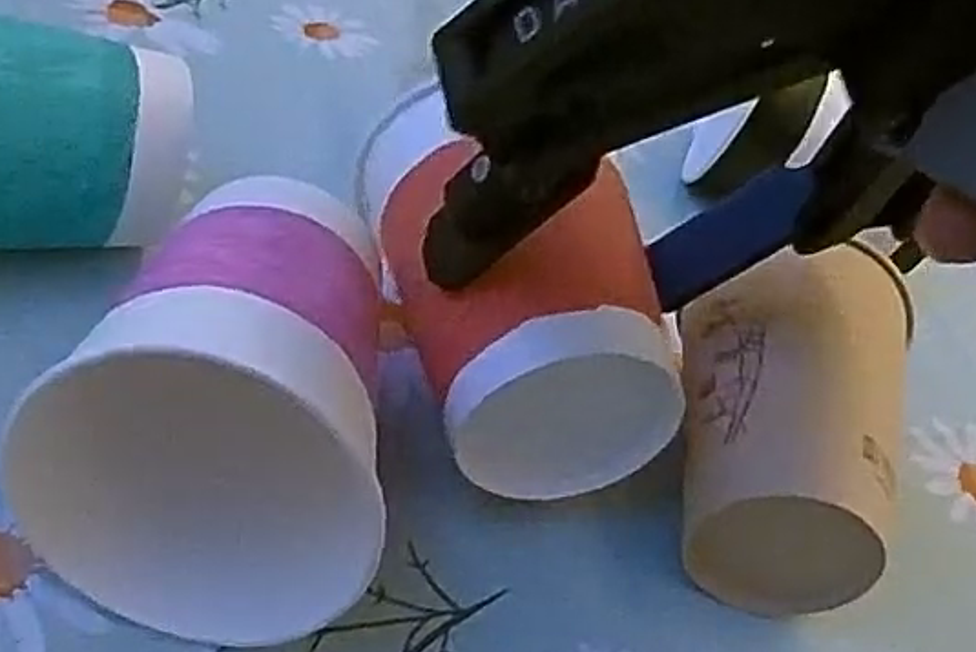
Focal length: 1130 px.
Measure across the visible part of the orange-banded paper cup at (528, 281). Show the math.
Physical size ≈ 5.9 cm
Opposite edges: (406, 324), (642, 242)
Size in pixels = √((642 − 406)² + (324 − 242)²) = 250 px
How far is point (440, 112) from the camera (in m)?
0.290
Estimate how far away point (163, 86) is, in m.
0.274
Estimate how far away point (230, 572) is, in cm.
21.9
